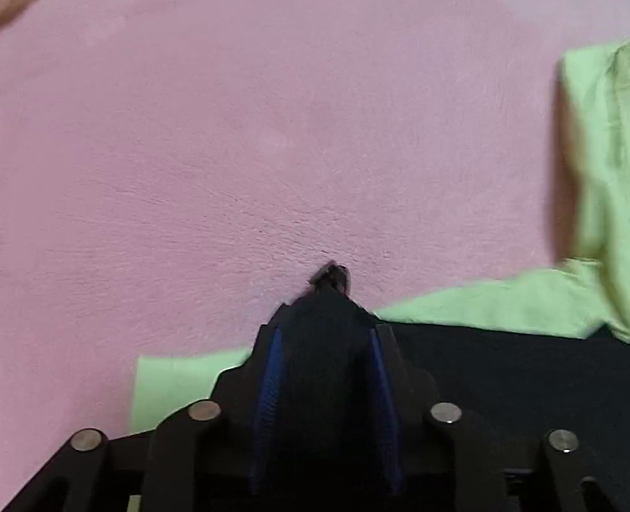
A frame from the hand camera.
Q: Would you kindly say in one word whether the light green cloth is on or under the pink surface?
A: On
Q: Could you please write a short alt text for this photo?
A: A black gripper reaches over black and light green fabric on a pink surface.
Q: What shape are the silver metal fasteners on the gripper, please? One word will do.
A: Round
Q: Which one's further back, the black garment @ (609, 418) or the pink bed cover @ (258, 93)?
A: I think the pink bed cover.
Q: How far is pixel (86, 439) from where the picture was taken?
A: About 6.9 cm.
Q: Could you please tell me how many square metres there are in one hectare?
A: 10,000 square metres
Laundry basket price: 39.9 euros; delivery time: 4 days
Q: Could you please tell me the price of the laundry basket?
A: The laundry basket costs 39.9 euros.
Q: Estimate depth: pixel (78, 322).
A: 15.3 cm.
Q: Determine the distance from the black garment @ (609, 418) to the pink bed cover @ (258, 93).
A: 24.6 cm or so.
